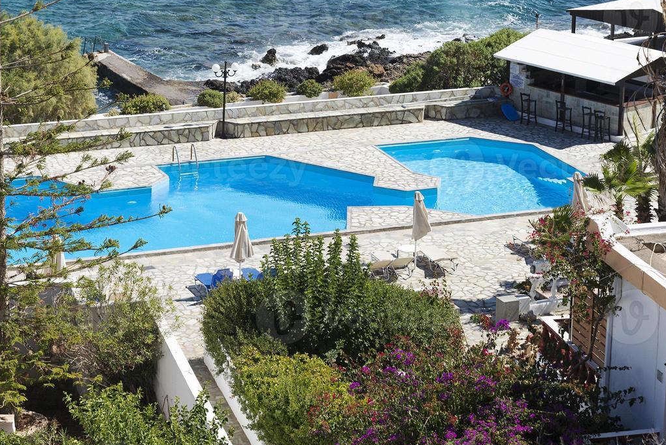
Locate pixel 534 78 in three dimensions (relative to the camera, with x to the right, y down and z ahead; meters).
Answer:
(5.33, -3.79, 25.90)

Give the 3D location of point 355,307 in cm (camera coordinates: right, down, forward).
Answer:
(28, 105, 1218)

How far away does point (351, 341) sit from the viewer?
12178 millimetres

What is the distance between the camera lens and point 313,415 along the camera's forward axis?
32.4ft

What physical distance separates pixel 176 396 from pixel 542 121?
1605 centimetres

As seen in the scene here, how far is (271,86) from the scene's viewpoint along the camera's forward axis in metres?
27.9

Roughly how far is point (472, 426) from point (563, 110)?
16.9m

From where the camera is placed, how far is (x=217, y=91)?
28398 mm

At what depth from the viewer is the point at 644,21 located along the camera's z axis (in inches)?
1074

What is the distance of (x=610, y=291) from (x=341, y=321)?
3461 millimetres

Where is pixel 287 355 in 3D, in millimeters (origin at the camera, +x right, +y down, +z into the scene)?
(-547, 1602, 11983)

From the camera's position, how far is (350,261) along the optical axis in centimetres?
1283

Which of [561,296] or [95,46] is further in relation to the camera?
[95,46]

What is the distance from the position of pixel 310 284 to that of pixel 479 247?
5903 millimetres

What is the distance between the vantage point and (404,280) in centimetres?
1605

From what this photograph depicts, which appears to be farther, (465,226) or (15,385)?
(465,226)

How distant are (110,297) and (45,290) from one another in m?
1.28

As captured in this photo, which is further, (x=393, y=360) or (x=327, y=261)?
(x=327, y=261)

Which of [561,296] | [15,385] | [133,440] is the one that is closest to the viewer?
[133,440]

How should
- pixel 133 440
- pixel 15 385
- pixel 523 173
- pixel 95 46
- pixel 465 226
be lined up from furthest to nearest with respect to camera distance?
pixel 95 46 > pixel 523 173 > pixel 465 226 > pixel 15 385 > pixel 133 440

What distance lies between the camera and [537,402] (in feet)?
31.4

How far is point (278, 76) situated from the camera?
125 feet

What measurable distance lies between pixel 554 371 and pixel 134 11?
157 feet
